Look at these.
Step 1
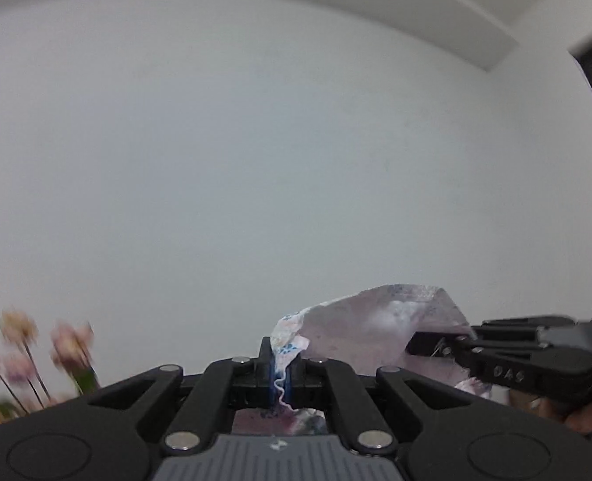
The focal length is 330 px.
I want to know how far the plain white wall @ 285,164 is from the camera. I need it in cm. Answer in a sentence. The depth at the plain white wall @ 285,164 is 90.8 centimeters.
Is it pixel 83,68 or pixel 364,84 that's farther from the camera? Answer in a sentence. Given pixel 83,68 and pixel 364,84, the farther one from the lens is pixel 364,84.
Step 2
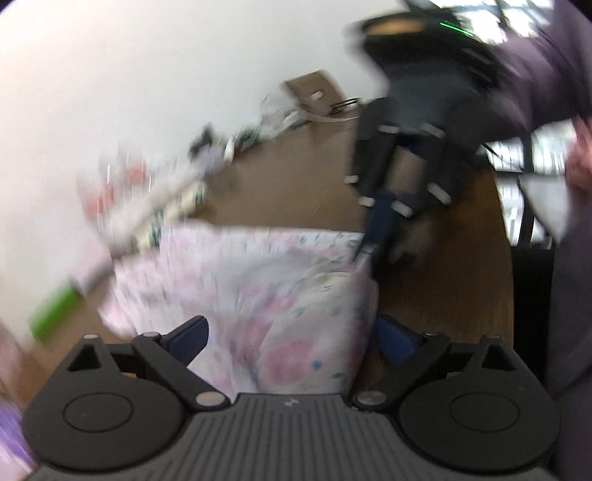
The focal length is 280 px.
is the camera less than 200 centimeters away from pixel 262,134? yes
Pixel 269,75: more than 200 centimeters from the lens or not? no
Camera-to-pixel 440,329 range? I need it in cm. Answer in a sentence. Pixel 440,329 sits 13.1 centimeters from the camera.
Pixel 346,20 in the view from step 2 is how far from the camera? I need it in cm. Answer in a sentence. Pixel 346,20 in the view from step 2 lies at roughly 106.1 centimeters from the camera.
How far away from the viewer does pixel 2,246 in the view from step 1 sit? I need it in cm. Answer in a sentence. Along the camera's viewing axis, pixel 2,246 in the view from step 1 is 59.4 centimeters out.
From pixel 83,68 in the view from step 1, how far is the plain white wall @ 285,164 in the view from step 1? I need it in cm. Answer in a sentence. Measured point to point, pixel 83,68 in the view from step 1 and the plain white wall @ 285,164 in the view from step 1 are 71.5 centimeters apart.
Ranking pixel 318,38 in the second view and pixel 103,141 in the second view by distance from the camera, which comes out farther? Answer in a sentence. Of pixel 318,38 in the second view and pixel 103,141 in the second view, the more distant from the viewpoint is pixel 318,38 in the second view.
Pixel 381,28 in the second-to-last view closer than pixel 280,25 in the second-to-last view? no
